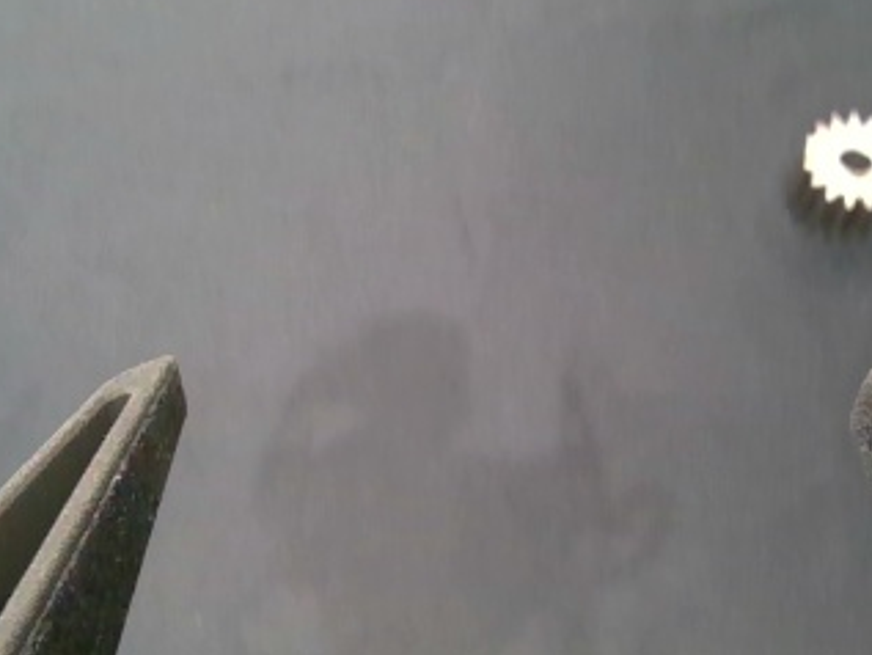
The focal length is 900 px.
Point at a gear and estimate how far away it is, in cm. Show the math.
Location: (859, 158)
Edge pixels: (846, 226), (863, 120)
Apparent span = √((863 − 846)² + (226 − 120)²) = 107 px
True span ≈ 4.5 cm
Distance = focal length × true span / apparent span = 900 × 4.5 / 107 = 37.9 cm
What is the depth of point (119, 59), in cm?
41.9
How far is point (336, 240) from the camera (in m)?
0.38
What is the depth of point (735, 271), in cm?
37.5
